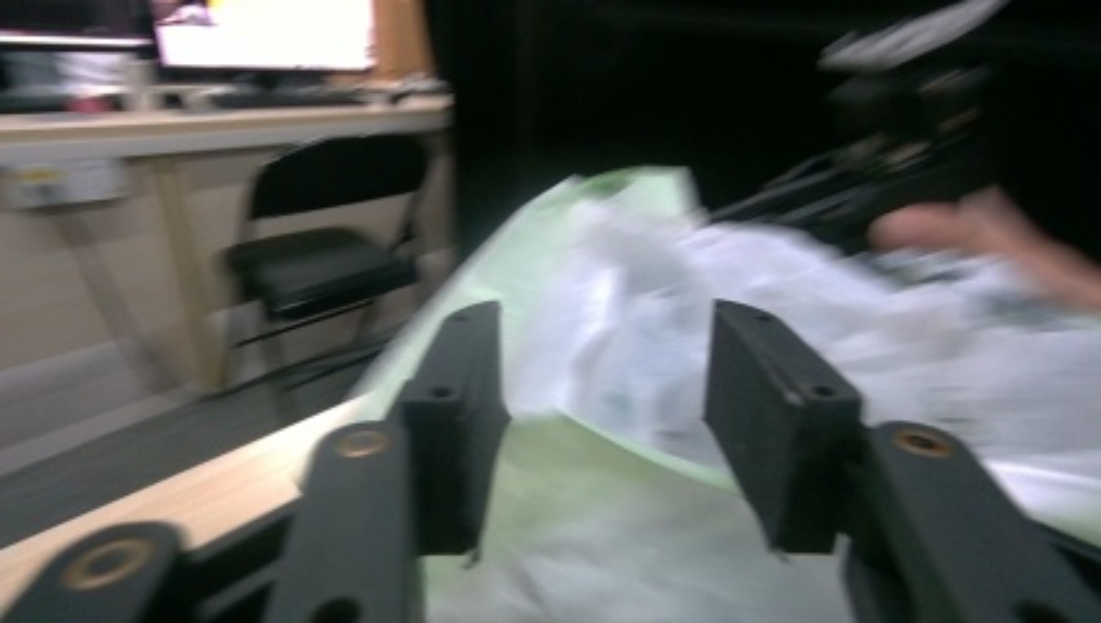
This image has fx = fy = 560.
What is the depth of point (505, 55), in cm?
149.6
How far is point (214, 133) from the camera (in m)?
1.32
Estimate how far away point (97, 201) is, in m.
1.21
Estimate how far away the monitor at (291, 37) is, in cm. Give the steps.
True span ≈ 59.6 cm
Edge pixels: (157, 37), (372, 37)
Span in pixels = 372 - 157 = 215 px
Depth = focal length · true span / span in pixels = 560 · 59.6 / 215 = 155.2 cm
